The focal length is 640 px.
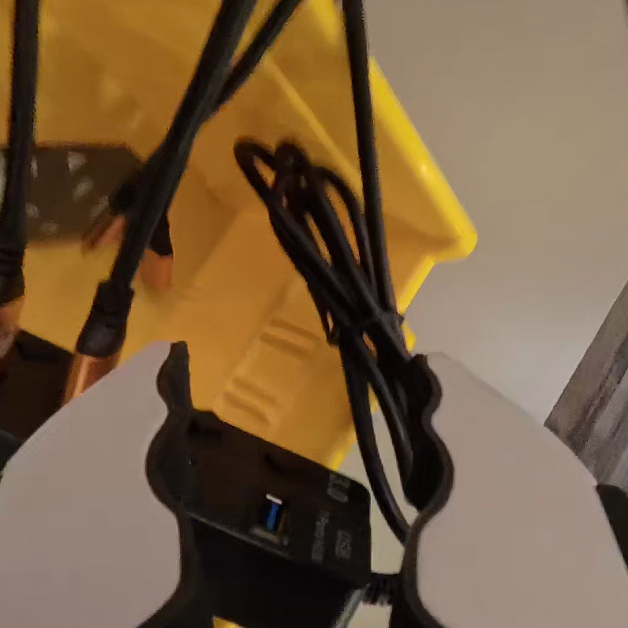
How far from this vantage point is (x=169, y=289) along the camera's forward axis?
239 mm

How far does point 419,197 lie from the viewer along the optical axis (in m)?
0.179

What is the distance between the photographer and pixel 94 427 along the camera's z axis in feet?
0.320

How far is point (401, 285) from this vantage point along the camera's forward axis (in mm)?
196

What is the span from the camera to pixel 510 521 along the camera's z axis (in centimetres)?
8.1

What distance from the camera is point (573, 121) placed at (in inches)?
15.15

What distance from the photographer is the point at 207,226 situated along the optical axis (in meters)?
0.249
